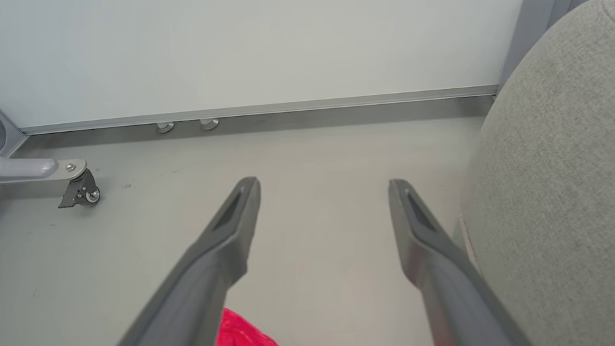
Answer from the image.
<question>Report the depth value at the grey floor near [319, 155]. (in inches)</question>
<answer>22.6</answer>
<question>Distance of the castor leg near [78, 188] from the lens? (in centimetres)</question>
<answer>54.2</answer>
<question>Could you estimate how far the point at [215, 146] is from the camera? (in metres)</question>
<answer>0.634</answer>
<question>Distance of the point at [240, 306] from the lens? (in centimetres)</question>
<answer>41.6</answer>
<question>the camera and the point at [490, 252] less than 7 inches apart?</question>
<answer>no</answer>
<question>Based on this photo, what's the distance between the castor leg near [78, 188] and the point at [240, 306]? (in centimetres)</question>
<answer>35.5</answer>
